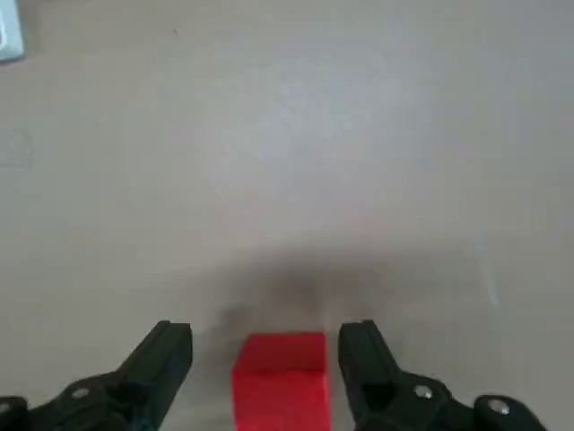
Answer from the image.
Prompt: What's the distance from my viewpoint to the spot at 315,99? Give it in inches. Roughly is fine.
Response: ~8 inches.

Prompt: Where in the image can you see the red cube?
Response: 280,378

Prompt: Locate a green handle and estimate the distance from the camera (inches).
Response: Not in frame.

